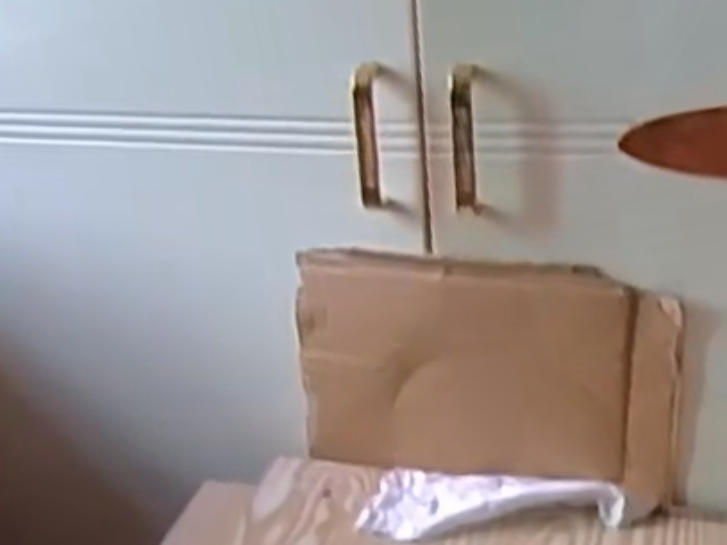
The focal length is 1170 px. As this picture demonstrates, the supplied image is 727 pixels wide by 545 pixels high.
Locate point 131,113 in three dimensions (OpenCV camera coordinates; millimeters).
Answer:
(-226, -155, 1138)

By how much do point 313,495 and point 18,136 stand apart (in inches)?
17.63

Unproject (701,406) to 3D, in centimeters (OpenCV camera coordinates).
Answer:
(23.9, 9.5, 82.4)

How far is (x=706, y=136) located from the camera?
740 mm

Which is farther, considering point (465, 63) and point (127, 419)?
point (127, 419)

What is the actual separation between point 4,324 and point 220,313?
0.703 ft

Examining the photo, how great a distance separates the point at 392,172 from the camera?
0.817 meters

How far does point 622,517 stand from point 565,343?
0.432 ft

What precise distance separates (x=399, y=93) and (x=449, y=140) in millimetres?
47

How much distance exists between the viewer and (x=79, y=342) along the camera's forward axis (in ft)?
3.731

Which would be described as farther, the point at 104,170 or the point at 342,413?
the point at 104,170

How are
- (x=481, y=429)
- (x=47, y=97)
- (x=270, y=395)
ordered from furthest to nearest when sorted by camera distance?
(x=270, y=395) → (x=47, y=97) → (x=481, y=429)

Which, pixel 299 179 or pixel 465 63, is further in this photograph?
pixel 299 179

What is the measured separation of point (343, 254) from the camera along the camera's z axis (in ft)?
2.821

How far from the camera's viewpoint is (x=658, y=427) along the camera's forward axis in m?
0.838

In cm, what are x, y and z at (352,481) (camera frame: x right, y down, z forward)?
(-0.8, 16.3, 90.7)

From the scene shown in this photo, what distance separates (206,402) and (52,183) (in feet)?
0.885

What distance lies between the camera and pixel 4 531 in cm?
114.1

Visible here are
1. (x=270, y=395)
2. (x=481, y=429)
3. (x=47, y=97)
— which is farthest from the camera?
(x=270, y=395)

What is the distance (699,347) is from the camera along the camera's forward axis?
2.644 feet

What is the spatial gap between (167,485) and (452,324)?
1.518ft

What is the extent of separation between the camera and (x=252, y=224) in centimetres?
119.2

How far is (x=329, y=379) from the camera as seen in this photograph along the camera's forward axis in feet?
2.971
